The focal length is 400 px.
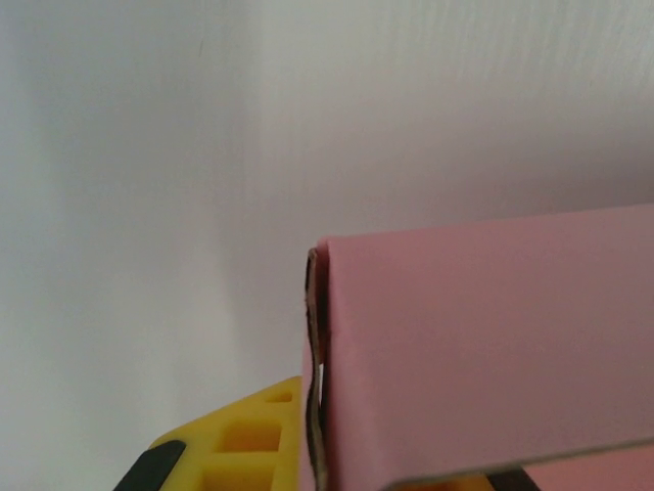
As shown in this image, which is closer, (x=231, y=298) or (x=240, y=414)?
(x=240, y=414)

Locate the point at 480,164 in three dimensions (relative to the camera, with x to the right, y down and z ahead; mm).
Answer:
(49, -25, 125)

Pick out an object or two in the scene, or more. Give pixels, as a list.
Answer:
- pink card (318, 368)

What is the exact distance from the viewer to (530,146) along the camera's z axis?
0.392ft

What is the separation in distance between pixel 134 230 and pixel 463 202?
5.20 inches

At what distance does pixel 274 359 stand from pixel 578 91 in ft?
0.517

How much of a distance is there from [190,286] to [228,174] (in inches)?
2.37

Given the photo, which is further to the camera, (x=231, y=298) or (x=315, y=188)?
(x=231, y=298)

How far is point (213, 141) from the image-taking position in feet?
0.462

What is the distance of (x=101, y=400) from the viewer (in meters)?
0.244

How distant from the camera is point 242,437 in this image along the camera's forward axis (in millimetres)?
70

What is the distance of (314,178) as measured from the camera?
0.459ft

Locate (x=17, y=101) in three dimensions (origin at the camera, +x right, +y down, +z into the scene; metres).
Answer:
(-0.115, -0.054, 0.150)

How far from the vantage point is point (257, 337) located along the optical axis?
18.6cm

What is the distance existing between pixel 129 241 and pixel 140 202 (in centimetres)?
2.2

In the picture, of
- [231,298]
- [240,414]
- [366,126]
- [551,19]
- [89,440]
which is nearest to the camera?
[240,414]

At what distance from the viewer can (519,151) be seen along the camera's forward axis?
121 millimetres

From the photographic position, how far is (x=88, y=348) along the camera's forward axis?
0.719ft
